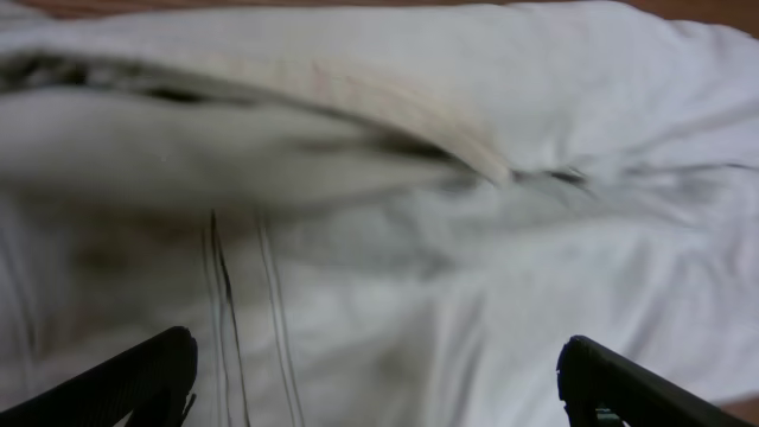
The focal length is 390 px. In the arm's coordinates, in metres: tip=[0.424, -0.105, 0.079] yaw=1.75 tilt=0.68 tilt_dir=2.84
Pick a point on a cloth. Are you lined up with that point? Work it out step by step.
Cloth: pixel (474, 239)
Spot straight below the gripper: (312, 312)
Offset right in the image ~ 0.087 m
Offset up in the image ~ 0.036 m
Image right, in the arm's axes = (cos(yaw), sin(yaw)) = (cos(1.75), sin(1.75)) = (-0.178, 0.984)
Image up, in the arm's axes = (-sin(yaw), cos(yaw)) = (-0.984, -0.178)
Move = offset right * image right + offset up * image up = 0.087 * (-0.178, 0.984) + 0.036 * (-0.984, -0.178) = (-0.051, 0.079) m
Goal = tip + move = (0.424, -0.105) + (-0.051, 0.079) = (0.373, -0.026) m
Length of the move = sqrt((-0.051)**2 + 0.079**2) = 0.094 m
Lined up (within 0.02 m)? 0.094 >= 0.02, so no
